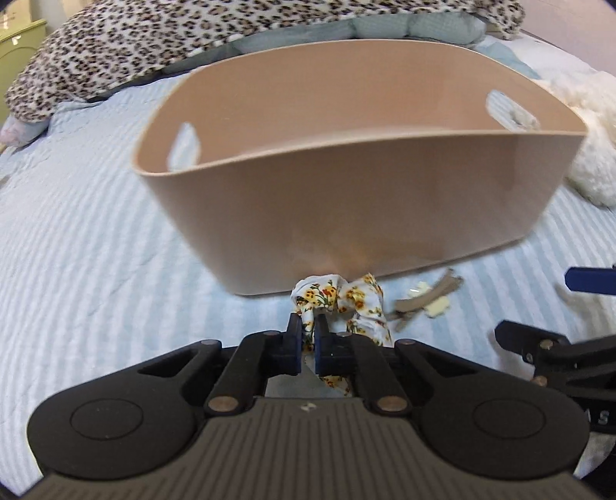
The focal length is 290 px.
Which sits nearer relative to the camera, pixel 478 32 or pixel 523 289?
pixel 523 289

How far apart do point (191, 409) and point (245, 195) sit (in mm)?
81

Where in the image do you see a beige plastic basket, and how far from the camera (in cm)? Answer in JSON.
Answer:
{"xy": [357, 215], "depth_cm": 13.0}

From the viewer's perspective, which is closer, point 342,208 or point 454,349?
point 342,208

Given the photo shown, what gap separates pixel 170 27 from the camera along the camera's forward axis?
0.454 m

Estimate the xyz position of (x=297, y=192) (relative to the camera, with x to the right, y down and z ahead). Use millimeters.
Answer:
(-5, -24, 113)

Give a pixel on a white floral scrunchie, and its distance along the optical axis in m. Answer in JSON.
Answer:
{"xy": [353, 304], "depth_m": 0.142}

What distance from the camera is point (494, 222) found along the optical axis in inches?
6.22

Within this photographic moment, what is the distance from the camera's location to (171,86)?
1.654 ft

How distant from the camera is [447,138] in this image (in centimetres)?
9.8

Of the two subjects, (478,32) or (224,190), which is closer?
(224,190)

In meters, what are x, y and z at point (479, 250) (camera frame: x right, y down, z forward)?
(0.126, 0.000, 0.186)

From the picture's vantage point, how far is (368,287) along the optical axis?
0.485 feet

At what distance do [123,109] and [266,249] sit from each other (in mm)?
594

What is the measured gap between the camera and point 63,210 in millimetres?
275

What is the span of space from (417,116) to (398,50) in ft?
0.270

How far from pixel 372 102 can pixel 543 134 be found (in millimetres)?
209

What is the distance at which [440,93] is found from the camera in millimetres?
266

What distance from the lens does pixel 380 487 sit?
3.5cm
